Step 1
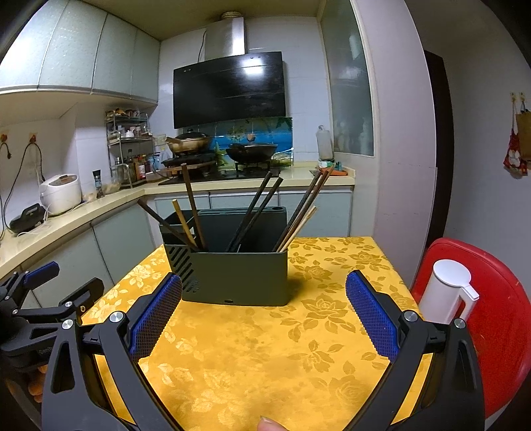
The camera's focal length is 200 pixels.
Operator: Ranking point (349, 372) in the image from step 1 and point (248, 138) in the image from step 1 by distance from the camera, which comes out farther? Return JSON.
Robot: {"answer": "point (248, 138) in the image from step 1"}
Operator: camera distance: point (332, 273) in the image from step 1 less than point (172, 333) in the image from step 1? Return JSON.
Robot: {"answer": false}
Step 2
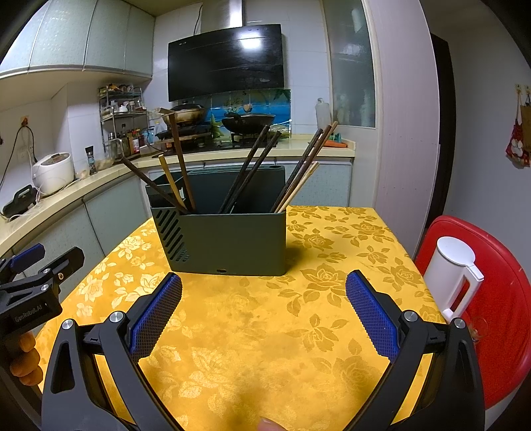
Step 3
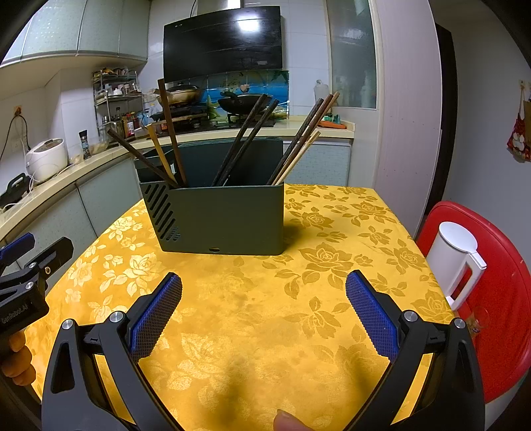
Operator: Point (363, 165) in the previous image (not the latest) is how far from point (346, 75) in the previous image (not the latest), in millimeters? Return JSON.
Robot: {"answer_mm": 556}
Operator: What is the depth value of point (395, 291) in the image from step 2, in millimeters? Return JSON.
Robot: {"answer_mm": 259}
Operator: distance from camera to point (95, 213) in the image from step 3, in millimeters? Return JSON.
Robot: {"answer_mm": 709}
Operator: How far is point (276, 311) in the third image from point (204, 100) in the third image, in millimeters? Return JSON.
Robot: {"answer_mm": 1521}
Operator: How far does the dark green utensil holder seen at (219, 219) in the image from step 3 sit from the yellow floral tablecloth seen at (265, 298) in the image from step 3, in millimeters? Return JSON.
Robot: {"answer_mm": 122}
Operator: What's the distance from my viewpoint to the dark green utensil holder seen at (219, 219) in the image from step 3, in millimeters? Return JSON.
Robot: {"answer_mm": 275}
